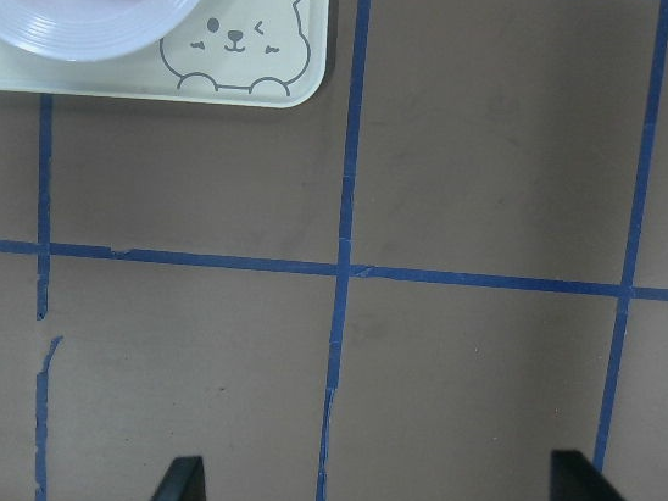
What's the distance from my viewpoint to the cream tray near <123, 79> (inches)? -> 17.4 inches
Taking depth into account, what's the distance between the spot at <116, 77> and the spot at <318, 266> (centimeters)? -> 21.8 centimeters
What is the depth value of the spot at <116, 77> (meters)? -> 0.443 meters
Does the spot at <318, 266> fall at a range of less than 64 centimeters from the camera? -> yep
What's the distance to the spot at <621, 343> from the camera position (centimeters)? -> 47.8 centimeters
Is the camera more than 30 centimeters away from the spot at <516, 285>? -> yep
